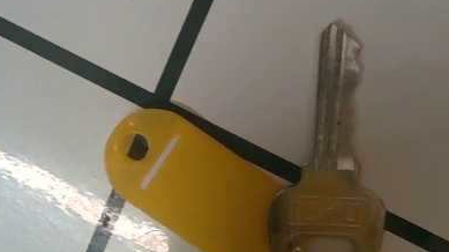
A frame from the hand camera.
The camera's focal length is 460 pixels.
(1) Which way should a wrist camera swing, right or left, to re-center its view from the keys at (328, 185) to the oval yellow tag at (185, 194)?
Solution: Left.
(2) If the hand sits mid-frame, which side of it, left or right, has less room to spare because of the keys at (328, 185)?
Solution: Right.
